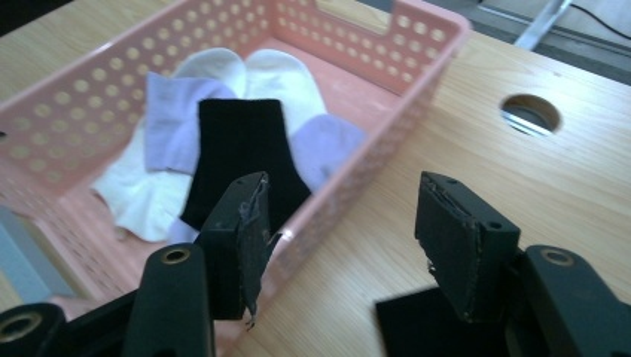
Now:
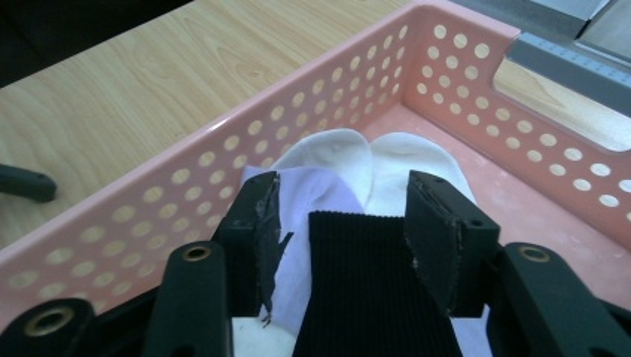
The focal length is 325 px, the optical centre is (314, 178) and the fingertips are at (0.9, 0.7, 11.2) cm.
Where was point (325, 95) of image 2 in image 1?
[200, 24]
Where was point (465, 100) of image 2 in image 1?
[307, 23]
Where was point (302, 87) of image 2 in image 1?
[178, 15]
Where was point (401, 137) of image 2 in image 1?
[265, 53]
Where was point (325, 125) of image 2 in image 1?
[207, 48]
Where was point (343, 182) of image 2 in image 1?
[226, 87]
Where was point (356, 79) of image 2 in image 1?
[223, 13]
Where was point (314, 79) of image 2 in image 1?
[187, 10]
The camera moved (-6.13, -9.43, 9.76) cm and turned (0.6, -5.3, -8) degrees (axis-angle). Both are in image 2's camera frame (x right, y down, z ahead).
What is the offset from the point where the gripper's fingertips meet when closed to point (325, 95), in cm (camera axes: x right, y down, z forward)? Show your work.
Same point in image 1: (200, 24)
Lens distortion: small
Without the rotation = (200, 24) rotated by (-0.6, 5.3, 8) degrees = (255, 20)
Parallax in y = 20 - 95 = -75 px
Pixels from centre = 20 - 178 = -158 px
Depth = (focal length · move down - pixels from centre · move ahead) / parallax = (325 · (-9.43) - (-158) · 9.76) / (-75) = (-3064.75 - (-1542.08)) / (-75) = -1522.67 / (-75) = 20.3 cm
Right of the camera = (x - centre x) · depth / focal length = (325 - 314) · 20.3 / 325 = 0.7 cm
Down from the camera = (y - centre y) · depth / focal length = (95 - 178) · 20.3 / 325 = -5.2 cm
From the fingertips = (right, down, depth) - fingertips = (0.7, -5.2, 20.3) - (0.9, 0.7, 11.2) = (-0.2, -5.9, 9.1) cm
If I closed now, would that point be between the fingertips? no
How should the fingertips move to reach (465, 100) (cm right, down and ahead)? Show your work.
Same point in image 1: (307, 23)
Lens distortion: small
Without the rotation = (307, 23) rotated by (-0.6, 5.3, 8) degrees = (358, 29)
Parallax in x = 358 - 465 = -107 px
Pixels from centre = 358 - 314 = 44 px
Depth = (focal length · move right - pixels from centre · move ahead) / parallax = (325 · (-6.13) - 44 · 9.76) / (-107) = (-1992.25 - 429.44) / (-107) = -2421.69 / (-107) = 22.6 cm
Right of the camera = (x - centre x) · depth / focal length = (465 - 314) · 22.6 / 325 = 10.5 cm
Down from the camera = (y - centre y) · depth / focal length = (100 - 178) · 22.6 / 325 = -5.4 cm
From the fingertips = (right, down, depth) - fingertips = (10.5, -5.4, 22.6) - (0.9, 0.7, 11.2) = (9.6, -6.1, 11.4) cm
If I closed now, would that point be between the fingertips? no
